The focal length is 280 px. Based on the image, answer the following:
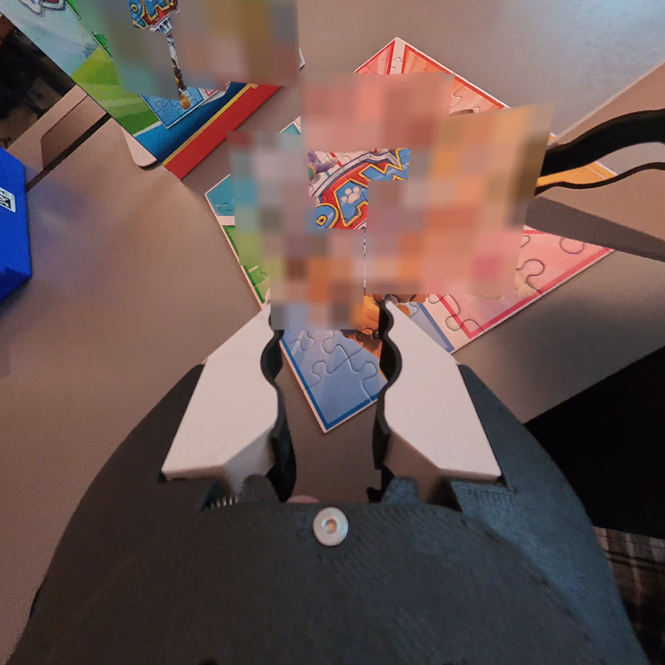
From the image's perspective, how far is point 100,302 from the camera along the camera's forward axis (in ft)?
0.963

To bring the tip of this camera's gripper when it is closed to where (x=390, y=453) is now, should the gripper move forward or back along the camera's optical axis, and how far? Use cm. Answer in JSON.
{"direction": "back", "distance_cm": 8.0}

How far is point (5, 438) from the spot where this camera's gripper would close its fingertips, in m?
0.376

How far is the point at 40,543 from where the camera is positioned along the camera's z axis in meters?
0.230

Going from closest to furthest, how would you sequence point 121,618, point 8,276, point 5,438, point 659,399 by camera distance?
point 121,618
point 659,399
point 5,438
point 8,276

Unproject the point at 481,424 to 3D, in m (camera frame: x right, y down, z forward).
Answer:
(0.038, 0.024, 0.072)

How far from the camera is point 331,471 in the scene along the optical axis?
0.173 metres

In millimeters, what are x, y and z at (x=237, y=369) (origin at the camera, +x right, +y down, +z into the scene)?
(-31, 12, 90)

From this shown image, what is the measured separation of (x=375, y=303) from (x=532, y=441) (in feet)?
0.441

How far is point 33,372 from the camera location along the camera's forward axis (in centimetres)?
29.7

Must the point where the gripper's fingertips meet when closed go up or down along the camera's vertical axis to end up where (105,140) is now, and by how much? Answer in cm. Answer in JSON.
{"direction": "up", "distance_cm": 25.2}

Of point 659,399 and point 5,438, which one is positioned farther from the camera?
point 5,438

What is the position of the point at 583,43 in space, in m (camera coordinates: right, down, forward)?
(0.175, -0.202, 0.195)

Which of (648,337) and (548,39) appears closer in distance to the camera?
(648,337)

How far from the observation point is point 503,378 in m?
0.157

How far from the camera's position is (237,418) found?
73 millimetres

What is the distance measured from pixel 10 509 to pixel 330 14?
1.903 ft

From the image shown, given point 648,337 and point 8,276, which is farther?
point 8,276

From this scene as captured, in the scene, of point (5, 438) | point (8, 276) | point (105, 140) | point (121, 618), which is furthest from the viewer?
point (105, 140)

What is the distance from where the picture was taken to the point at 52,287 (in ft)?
1.083

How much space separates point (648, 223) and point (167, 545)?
5.44 inches

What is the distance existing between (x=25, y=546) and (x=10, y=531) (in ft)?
0.088

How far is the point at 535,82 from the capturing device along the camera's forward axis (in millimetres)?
199

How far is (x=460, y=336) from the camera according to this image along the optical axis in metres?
0.170

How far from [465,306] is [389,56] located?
0.250 meters

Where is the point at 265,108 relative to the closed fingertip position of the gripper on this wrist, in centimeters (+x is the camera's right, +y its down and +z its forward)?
(-7.0, -21.9, 14.0)
